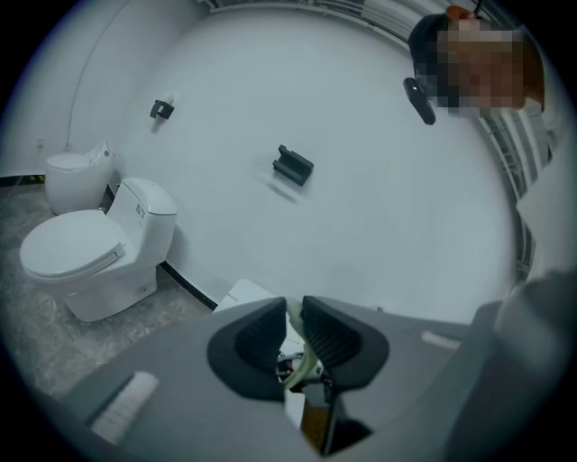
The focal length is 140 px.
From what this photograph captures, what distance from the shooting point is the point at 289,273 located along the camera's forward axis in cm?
71.4

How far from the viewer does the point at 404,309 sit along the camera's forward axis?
69.0 cm

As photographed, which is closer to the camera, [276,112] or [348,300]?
[276,112]

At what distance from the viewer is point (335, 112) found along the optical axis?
550 mm

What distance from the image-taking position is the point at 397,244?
0.633 m

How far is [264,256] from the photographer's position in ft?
2.331

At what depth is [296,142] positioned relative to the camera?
600mm

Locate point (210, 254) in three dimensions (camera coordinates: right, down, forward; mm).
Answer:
(-496, 140, 742)

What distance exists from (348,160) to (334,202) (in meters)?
0.222

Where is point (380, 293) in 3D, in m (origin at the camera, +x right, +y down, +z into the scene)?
(0.522, 0.376, 0.689)

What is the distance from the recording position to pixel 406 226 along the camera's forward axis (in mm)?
611

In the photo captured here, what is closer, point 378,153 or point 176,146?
point 378,153

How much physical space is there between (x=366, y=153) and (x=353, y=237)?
0.430 metres

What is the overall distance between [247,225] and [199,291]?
63.4 centimetres

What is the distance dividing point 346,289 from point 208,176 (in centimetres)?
100.6

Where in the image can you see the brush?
[304, 364]

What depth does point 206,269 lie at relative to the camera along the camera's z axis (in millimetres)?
765

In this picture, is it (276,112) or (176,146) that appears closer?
(276,112)
